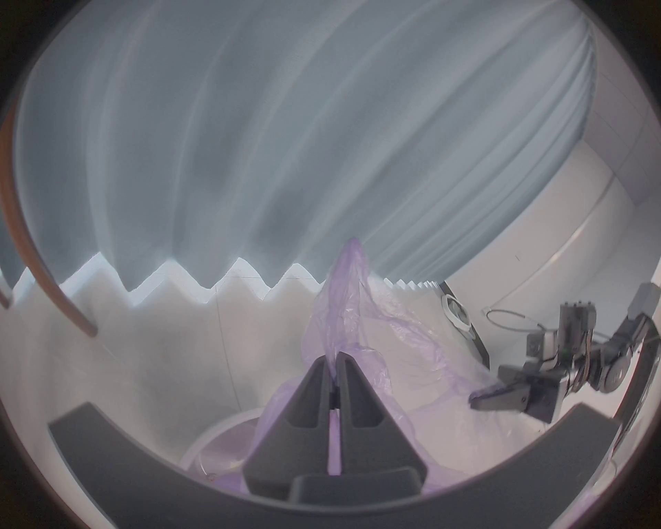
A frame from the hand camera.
> Depth reading at the surface at x=388, y=164? Roughly is fine.
The surface at x=388, y=164 is at a depth of 423 mm.
> Work out how far the surface at x=468, y=265 is from the surface at x=195, y=202. Roughly is fine.
The Euclidean distance from the surface at x=468, y=265 to the surface at x=195, y=202 measures 2260 mm.
> In this picture, how far from the camera is the surface at x=195, y=202? Roughly is fine.
The surface at x=195, y=202 has a depth from the camera of 290 mm.
